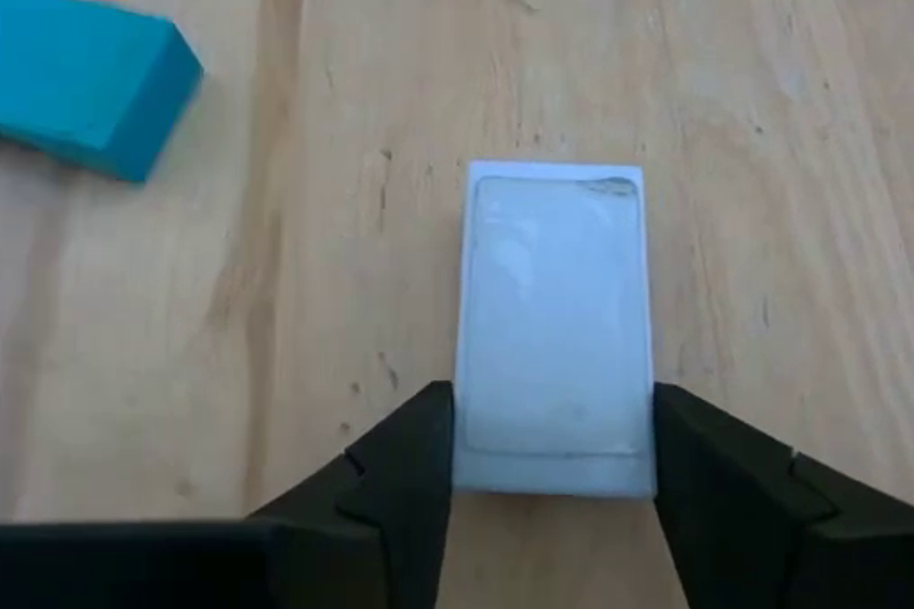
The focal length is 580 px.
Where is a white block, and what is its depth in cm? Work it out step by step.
Pixel: (552, 352)
Edge pixels: (553, 491), (561, 164)
Apparent span = √((561 - 553)² + (491 - 164)²) = 327 px
True span ≈ 5.9 cm
Distance = focal length · true span / apparent span = 580 · 5.9 / 327 = 10.5 cm
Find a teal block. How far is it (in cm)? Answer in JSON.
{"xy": [65, 72], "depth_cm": 12.0}
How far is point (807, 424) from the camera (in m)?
0.114
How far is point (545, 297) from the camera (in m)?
0.102
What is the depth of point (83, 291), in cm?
12.0
